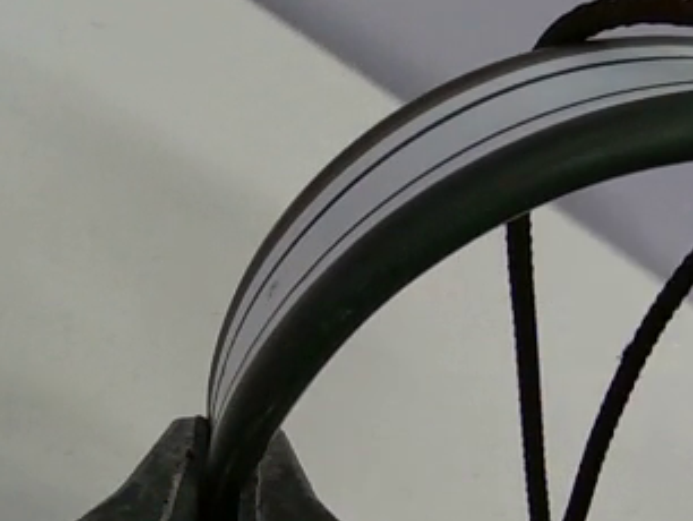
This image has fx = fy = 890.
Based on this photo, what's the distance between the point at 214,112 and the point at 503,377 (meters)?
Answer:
0.243 meters
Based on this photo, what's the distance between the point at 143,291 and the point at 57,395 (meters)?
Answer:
0.075 meters
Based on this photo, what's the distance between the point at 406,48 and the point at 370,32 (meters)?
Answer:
0.025 meters
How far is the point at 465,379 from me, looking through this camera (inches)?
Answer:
21.8 inches
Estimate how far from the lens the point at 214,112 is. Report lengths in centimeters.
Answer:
53.7 centimeters
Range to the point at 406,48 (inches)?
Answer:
23.2 inches
